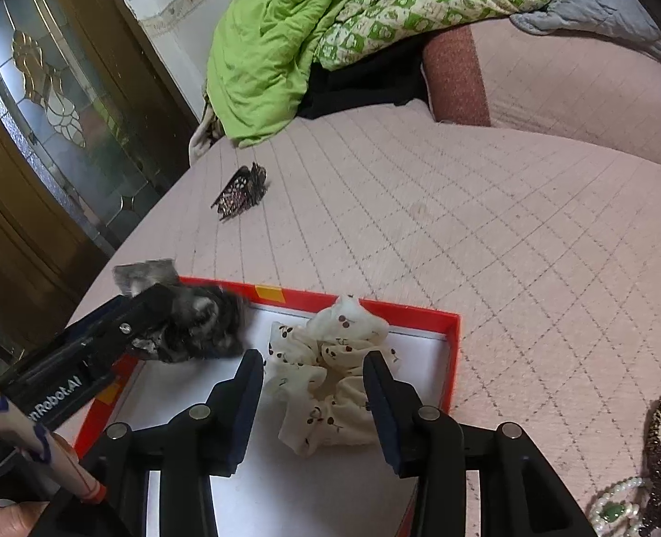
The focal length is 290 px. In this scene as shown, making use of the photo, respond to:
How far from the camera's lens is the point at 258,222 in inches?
13.12

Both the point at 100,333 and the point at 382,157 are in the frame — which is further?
the point at 382,157

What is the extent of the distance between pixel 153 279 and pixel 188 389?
0.096 meters

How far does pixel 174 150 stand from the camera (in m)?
0.882

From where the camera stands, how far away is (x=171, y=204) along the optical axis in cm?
49.8

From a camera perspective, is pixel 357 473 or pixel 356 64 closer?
pixel 357 473

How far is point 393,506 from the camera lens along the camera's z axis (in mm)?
109

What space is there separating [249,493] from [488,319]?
0.627ft

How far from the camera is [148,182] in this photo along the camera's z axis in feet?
2.693

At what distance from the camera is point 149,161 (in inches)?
31.78

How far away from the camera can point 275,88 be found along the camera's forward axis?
18.15 inches

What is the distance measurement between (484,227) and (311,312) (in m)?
0.166

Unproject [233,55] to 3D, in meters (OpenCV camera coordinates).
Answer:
(-0.191, -0.448, 0.451)

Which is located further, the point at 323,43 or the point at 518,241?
the point at 323,43

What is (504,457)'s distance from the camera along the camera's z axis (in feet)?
0.176

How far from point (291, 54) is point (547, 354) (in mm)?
589

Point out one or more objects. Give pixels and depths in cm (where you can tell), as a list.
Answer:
- pearl necklace [616, 512]
- dark hair clip [242, 189]: 34.9 cm
- cream cherry-print scrunchie [322, 381]: 13.9 cm

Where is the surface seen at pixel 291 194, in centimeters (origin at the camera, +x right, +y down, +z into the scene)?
(-4.9, -9.5, 35.4)
